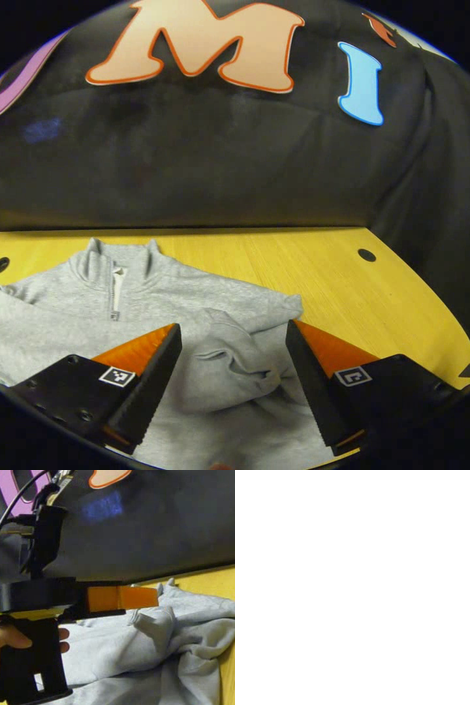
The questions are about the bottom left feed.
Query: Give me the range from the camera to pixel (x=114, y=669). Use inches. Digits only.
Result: 15.9
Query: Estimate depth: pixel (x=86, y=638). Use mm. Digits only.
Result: 507
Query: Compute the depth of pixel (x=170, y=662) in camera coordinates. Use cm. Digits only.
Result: 36.5
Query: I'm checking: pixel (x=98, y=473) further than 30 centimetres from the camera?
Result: Yes
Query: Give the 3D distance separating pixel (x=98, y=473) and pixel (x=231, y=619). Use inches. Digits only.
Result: 21.7
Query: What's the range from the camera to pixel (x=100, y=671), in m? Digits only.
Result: 0.422
